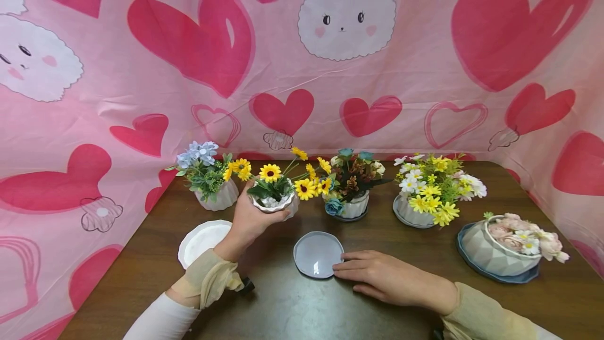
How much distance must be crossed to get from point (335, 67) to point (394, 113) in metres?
0.210

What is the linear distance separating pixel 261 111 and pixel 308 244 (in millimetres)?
371

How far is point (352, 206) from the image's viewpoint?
50.2cm

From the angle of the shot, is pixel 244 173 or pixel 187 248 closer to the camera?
pixel 244 173

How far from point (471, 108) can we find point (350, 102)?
0.965 ft

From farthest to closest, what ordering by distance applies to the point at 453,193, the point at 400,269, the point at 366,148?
the point at 366,148 > the point at 453,193 > the point at 400,269

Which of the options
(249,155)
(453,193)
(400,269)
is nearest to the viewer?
(400,269)

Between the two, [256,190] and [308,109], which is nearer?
[256,190]

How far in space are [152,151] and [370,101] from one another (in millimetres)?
584

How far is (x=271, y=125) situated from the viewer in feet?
1.924

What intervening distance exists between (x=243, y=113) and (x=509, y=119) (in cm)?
68.4

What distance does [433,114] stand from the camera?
1.802ft

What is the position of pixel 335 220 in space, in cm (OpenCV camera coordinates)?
(8.2, 14.2, 54.4)

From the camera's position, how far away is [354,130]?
600 mm

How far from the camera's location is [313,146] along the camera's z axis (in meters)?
0.649

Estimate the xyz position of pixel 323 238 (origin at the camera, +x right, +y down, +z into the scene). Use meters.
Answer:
(0.048, 0.175, 0.494)

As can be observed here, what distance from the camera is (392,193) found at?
60.0 centimetres

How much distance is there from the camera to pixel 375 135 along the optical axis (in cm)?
61.7

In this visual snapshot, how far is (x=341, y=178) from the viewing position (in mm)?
507

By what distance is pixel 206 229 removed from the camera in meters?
0.525

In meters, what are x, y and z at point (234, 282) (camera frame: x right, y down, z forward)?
(-0.114, 0.208, 0.362)

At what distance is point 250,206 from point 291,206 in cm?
7.8
